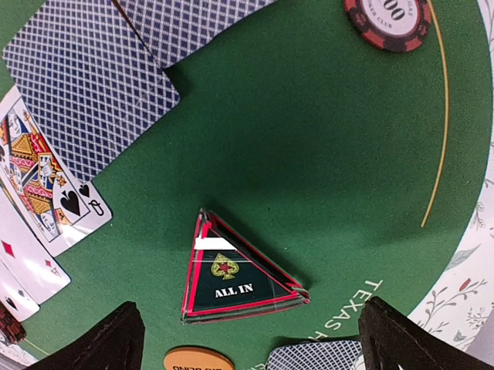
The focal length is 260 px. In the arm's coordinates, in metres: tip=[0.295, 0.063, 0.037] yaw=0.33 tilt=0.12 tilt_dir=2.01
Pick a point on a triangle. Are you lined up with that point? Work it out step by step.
Triangle: pixel (234, 283)
Going straight down, the gripper lands at: (251, 281)
Gap right in the image ≈ -0.008 m
Gap up in the image ≈ -0.002 m
Image right, in the arm's axes = (cos(yaw), sin(yaw)) = (cos(0.33), sin(0.33)) = (0.946, 0.324)
Image up, in the arm's axes = (-sin(yaw), cos(yaw)) = (-0.324, 0.946)
Move = gap right × image right + gap up × image up = -0.008 × (0.946, 0.324) + (-0.002) × (-0.324, 0.946) = (-0.007, -0.004) m
New position = tip + move = (0.295, 0.063) + (-0.007, -0.004) = (0.288, 0.059) m
Distance to move = √((-0.007)² + (-0.004)²) = 0.008 m
Lined up (within 0.02 m)? 0.008 < 0.02, so yes
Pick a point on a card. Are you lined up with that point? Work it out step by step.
Card: pixel (62, 210)
Going straight down, the gripper lands at: (251, 281)
Gap right in the image ≈ -0.094 m
Gap up in the image ≈ 0.034 m
Image right, in the arm's axes = (cos(yaw), sin(yaw)) = (cos(0.33), sin(0.33)) = (0.946, 0.324)
Image up, in the arm's axes = (-sin(yaw), cos(yaw)) = (-0.324, 0.946)
Move = gap right × image right + gap up × image up = -0.094 × (0.946, 0.324) + 0.034 × (-0.324, 0.946) = (-0.100, 0.002) m
New position = tip + move = (0.295, 0.063) + (-0.100, 0.002) = (0.195, 0.065) m
Distance to move = √((-0.100)² + 0.002²) = 0.100 m
Lined up (within 0.02 m)? 0.100 ≥ 0.02, so no
